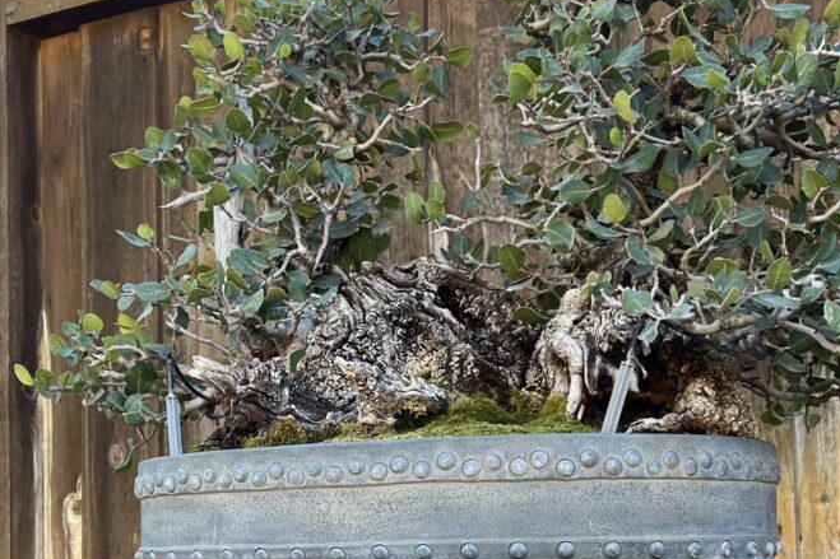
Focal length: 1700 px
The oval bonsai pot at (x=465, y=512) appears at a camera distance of 5ft.
